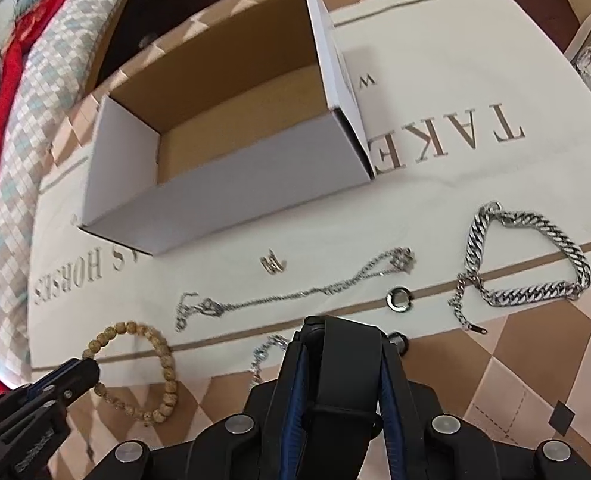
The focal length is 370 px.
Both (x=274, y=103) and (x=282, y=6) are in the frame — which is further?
(x=274, y=103)

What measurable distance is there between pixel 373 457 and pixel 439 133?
189 mm

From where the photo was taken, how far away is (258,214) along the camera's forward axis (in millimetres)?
231

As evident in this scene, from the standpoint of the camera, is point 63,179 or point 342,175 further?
point 63,179

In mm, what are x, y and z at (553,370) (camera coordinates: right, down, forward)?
(127, 64, 142)

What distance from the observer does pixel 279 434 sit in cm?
7.1

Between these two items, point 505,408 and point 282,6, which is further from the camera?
point 282,6

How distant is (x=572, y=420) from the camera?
12.8 cm

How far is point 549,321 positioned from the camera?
0.491 feet

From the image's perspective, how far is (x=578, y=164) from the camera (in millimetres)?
162

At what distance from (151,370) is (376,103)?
0.244 m

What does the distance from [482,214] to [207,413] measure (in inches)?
8.10

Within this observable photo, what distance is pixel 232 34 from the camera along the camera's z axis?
0.227m

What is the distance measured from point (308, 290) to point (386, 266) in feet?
0.154

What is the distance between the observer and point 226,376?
21.6 cm

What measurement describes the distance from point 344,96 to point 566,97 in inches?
5.82

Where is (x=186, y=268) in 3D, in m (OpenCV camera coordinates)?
(-0.078, 0.019, 0.253)

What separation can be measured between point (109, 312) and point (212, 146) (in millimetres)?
161

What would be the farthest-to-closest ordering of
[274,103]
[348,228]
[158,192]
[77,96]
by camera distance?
[77,96] > [274,103] > [348,228] > [158,192]

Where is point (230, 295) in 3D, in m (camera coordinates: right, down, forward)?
(-0.042, 0.035, 0.230)

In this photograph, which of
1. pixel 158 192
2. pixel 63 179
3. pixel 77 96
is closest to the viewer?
pixel 158 192

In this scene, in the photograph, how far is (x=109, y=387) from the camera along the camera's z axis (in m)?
0.259

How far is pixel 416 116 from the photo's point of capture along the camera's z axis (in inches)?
8.36
